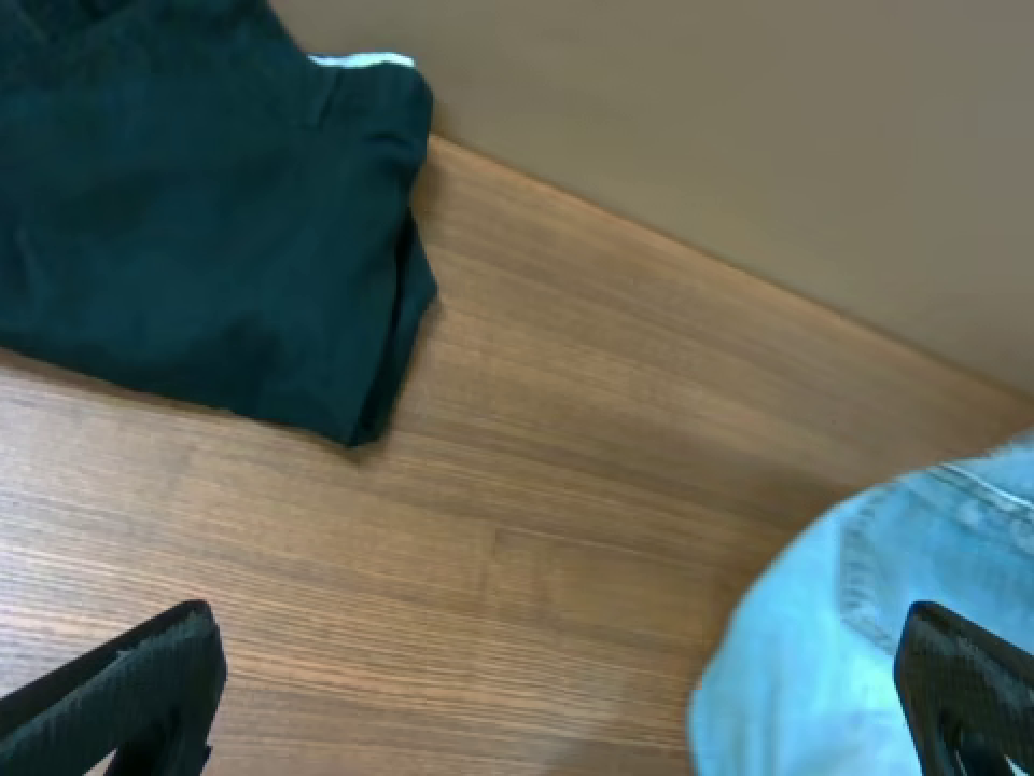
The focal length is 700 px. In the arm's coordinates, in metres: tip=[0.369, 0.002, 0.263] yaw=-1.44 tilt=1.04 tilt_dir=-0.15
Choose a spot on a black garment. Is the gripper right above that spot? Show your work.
Black garment: at (145, 175)
Spot straight below the gripper: (296, 741)
Offset right in the picture: about -0.129 m
Offset up in the picture: about 0.249 m
Picture right, in the arm's axes = (cos(yaw), sin(yaw)) = (cos(-1.44), sin(-1.44)) = (0.130, -0.991)
Picture up, in the arm's axes = (-sin(yaw), cos(yaw)) = (0.991, 0.130)
Move = offset right * picture right + offset up * picture up = -0.129 * (0.130, -0.991) + 0.249 * (0.991, 0.130) = (0.230, 0.160) m
New position = tip + move = (0.369, 0.002) + (0.230, 0.160) = (0.599, 0.162) m
Length of the move = sqrt(0.230^2 + 0.160^2) = 0.280 m
Lined up (within 0.02 m)? 0.280 >= 0.02, so no
